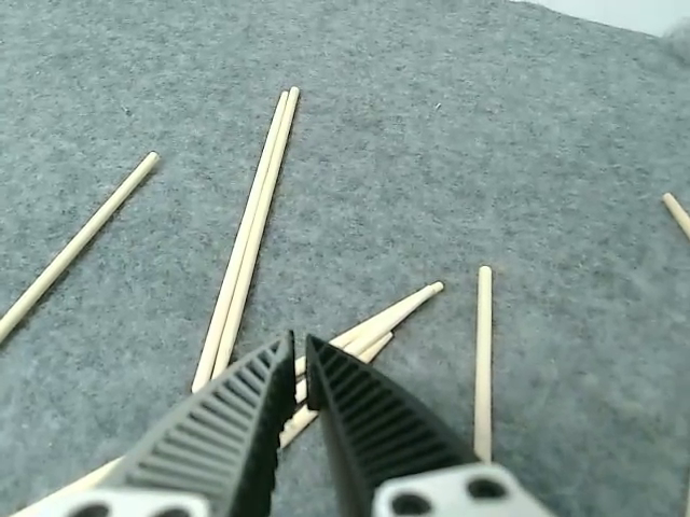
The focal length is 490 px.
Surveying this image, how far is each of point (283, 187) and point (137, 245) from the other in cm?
7.7

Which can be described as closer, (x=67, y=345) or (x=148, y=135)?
(x=67, y=345)

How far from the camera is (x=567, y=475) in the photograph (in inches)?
7.10

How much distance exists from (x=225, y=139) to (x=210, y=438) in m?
0.216

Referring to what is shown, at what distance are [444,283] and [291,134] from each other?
0.408ft

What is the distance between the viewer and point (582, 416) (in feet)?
0.636

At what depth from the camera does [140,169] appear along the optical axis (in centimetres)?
25.6

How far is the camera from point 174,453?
87 millimetres

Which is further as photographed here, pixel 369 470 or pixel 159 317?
pixel 159 317

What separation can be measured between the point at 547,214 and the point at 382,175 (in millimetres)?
88

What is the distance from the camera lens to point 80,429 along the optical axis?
0.181 meters

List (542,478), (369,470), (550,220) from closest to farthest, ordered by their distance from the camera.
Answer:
(369,470)
(542,478)
(550,220)

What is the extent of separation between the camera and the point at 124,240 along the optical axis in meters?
0.233

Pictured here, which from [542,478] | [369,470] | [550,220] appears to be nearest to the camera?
[369,470]

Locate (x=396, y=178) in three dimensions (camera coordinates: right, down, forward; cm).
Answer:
(3.2, -4.2, 26.4)

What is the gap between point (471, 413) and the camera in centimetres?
19.2

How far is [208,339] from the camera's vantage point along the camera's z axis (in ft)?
0.656

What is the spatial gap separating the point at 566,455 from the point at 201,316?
15.5 centimetres

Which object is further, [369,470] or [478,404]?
[478,404]

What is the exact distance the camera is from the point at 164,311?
8.33 inches

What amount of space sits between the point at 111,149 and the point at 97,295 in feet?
0.320

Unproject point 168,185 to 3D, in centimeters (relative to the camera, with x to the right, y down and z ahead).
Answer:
(-8.7, -3.6, 25.6)

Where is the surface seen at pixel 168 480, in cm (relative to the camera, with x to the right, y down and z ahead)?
(-2.8, 3.7, 8.1)
